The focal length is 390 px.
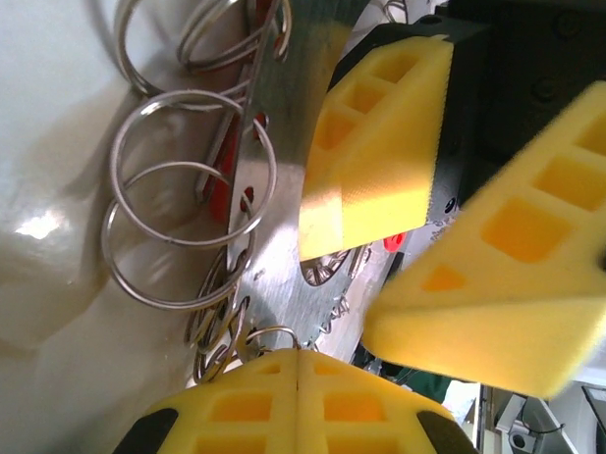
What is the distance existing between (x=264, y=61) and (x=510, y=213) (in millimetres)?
49

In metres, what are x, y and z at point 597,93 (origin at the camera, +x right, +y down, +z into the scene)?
(0.055, -0.025, 0.072)

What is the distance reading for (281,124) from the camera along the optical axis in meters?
0.074

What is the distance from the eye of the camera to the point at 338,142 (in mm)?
91

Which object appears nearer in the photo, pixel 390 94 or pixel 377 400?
pixel 377 400

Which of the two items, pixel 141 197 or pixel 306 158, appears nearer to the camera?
pixel 141 197

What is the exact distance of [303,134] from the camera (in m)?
0.081

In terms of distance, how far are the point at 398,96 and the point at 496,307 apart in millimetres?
53

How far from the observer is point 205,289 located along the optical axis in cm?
8.2

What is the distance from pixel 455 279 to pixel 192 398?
0.161 feet

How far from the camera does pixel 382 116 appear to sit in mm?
89

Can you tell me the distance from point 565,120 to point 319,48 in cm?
4.8

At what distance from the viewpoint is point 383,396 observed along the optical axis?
69 millimetres

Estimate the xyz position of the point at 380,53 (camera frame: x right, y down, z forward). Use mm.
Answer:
(20, -45, 99)

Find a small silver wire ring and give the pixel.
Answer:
[271,330]

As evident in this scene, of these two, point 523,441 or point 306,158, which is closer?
point 306,158

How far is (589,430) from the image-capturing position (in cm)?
57.9

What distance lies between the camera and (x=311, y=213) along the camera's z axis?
0.296 ft
